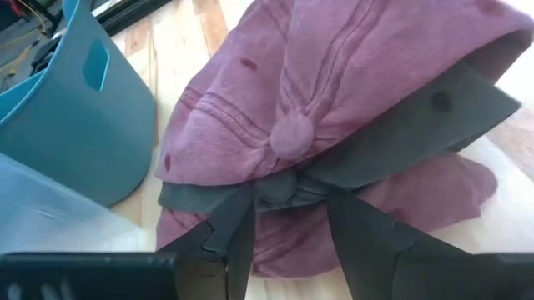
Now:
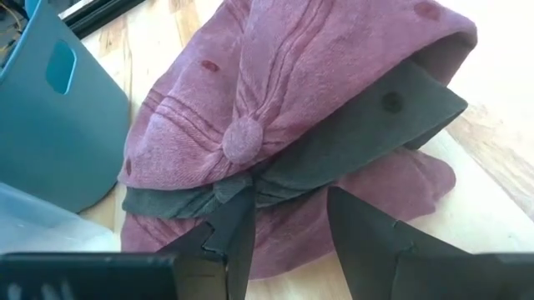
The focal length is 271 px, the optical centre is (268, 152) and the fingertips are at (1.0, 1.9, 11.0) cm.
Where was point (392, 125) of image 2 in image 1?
[442, 124]
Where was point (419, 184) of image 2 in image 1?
[463, 187]
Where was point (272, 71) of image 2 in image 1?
[323, 67]
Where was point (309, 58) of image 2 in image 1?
[364, 54]
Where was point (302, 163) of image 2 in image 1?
[349, 162]
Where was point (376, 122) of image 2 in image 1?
[426, 122]
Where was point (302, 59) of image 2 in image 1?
[356, 55]
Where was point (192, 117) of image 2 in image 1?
[234, 113]
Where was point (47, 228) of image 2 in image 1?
[79, 222]
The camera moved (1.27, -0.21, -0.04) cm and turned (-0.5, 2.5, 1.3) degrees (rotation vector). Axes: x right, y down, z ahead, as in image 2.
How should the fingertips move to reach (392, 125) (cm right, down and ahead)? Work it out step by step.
Same point in image 1: (442, 124)
Lens distortion: small
With the camera's turn undone = (442, 124) rotated by (0.5, -2.5, -1.3) degrees = (425, 119)
Disparity in x = 425 − 392 = 33 px
Pixels from centre = 425 − 268 = 157 px
Depth = (focal length × move right − pixels from centre × move ahead) ÷ disparity = (271 × 1.27 − 157 × (-0.04)) ÷ 33 = (344.17 − (-6.28)) ÷ 33 = 350.45 ÷ 33 = 10.6 cm
Right of the camera = (x − centre x) × depth ÷ focal length = (392 − 268) × 10.6 ÷ 271 = 4.9 cm
Down from the camera = (y − centre y) × depth ÷ focal length = (125 − 152) × 10.6 ÷ 271 = -1.1 cm
From the fingertips = (right, down, depth) − fingertips = (4.9, -1.1, 10.6) − (1.0, 1.9, 11.0) = (3.9, -3.0, -0.4) cm
Between the fingers? no
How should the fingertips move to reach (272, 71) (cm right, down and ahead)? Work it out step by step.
Same point in image 1: (323, 67)
Lens distortion: small
With the camera's turn undone = (323, 67) rotated by (0.5, -2.5, -1.3) degrees = (309, 64)
Disparity in x = 309 − 272 = 37 px
Pixels from centre = 309 − 268 = 41 px
Depth = (focal length × move right − pixels from centre × move ahead) ÷ disparity = (271 × 1.27 − 41 × (-0.04)) ÷ 37 = (344.17 − (-1.64)) ÷ 37 = 345.81 ÷ 37 = 9.3 cm
Right of the camera = (x − centre x) × depth ÷ focal length = (272 − 268) × 9.3 ÷ 271 = 0.1 cm
Down from the camera = (y − centre y) × depth ÷ focal length = (71 − 152) × 9.3 ÷ 271 = -2.8 cm
From the fingertips = (right, down, depth) − fingertips = (0.1, -2.8, 9.3) − (1.0, 1.9, 11.0) = (-0.9, -4.7, -1.7) cm
Between the fingers? no
